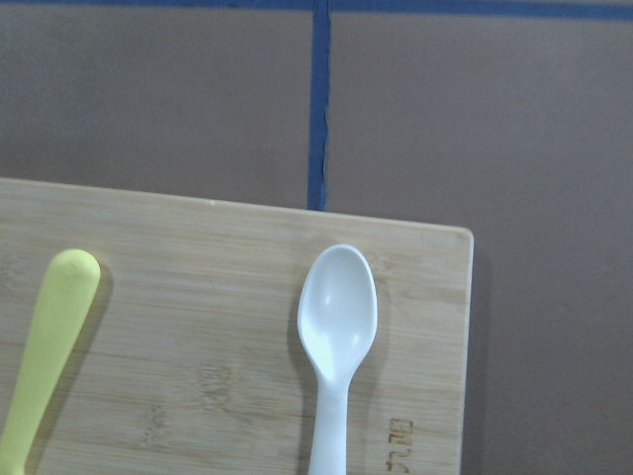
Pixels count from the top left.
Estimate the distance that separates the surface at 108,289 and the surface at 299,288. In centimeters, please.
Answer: 8.5 cm.
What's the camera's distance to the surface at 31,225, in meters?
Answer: 0.210 m.
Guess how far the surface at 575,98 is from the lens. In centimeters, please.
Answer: 23.3 cm.
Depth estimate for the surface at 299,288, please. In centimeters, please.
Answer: 20.4 cm.
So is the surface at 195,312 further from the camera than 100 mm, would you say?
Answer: Yes.
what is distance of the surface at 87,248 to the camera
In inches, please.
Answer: 8.2 in.
